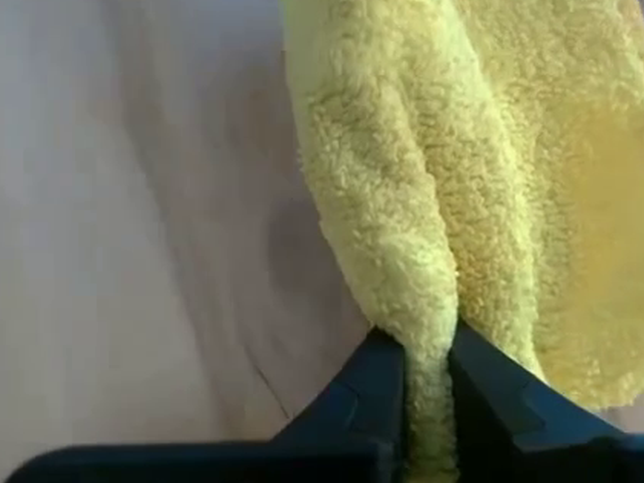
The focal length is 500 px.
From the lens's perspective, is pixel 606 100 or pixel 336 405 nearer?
pixel 336 405

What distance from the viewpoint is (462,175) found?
10.4 cm

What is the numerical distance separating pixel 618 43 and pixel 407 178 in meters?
0.07

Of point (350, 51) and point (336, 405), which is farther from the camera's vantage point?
point (350, 51)

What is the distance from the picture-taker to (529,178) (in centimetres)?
12.1

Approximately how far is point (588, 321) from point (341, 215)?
2.77 inches

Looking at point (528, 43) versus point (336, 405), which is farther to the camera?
point (528, 43)

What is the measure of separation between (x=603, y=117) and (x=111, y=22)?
0.15 m

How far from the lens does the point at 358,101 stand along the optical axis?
10.2 centimetres

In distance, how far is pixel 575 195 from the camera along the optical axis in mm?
122

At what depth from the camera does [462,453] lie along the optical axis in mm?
75

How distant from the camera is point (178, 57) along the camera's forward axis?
164 millimetres

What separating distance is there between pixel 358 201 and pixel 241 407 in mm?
75

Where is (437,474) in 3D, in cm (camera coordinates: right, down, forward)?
(2.0, 4.1, 8.3)

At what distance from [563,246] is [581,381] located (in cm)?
3.4

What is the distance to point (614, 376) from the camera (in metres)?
0.12

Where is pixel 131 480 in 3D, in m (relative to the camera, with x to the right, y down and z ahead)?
(-0.013, 0.017, 0.036)

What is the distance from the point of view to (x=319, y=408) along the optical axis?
66 millimetres

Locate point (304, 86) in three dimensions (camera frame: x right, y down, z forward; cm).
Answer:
(-0.3, -3.2, 10.6)

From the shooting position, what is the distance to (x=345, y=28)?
103 millimetres

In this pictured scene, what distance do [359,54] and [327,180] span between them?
0.088 feet
